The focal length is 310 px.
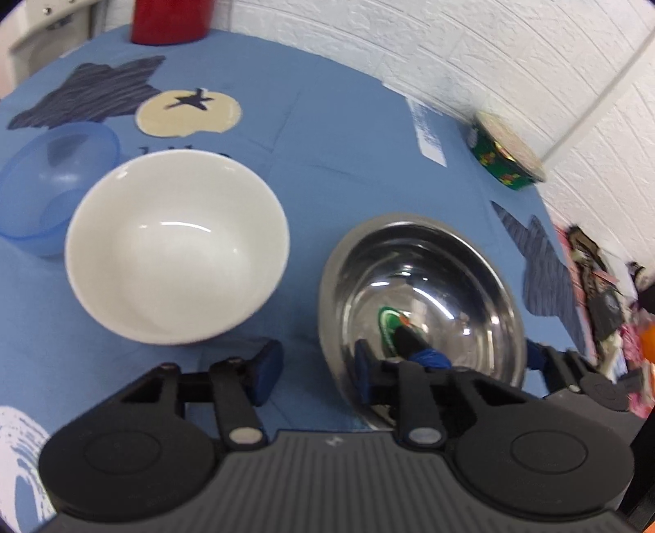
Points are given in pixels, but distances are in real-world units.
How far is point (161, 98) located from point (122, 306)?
0.239m

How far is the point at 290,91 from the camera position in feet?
1.040

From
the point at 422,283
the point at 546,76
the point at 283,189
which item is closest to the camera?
the point at 422,283

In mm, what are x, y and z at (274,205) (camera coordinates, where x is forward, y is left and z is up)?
(148, 32, 33)

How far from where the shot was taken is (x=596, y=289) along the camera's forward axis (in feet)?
1.799

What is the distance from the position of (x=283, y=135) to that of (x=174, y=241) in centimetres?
16.0

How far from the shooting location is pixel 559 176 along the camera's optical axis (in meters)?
0.529

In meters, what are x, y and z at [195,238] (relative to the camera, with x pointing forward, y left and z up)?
(0.164, 0.083, 0.020)

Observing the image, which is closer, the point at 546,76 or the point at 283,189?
the point at 283,189

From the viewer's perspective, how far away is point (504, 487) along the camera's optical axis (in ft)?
0.132

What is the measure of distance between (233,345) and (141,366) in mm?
55

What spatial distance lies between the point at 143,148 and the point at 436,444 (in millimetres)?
270

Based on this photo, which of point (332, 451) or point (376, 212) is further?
point (376, 212)

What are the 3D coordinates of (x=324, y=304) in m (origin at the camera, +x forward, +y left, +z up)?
(0.137, 0.006, -0.014)

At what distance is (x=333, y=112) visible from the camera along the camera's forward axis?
1.060 feet

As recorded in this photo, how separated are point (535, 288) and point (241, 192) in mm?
330

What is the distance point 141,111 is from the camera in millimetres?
218

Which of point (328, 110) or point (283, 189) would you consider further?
point (328, 110)

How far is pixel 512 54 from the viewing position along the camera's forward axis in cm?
35.4

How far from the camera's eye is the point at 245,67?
318mm

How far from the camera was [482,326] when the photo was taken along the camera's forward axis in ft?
0.614

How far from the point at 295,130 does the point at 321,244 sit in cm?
13.7

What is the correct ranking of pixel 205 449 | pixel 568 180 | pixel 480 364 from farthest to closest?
pixel 568 180 > pixel 480 364 > pixel 205 449
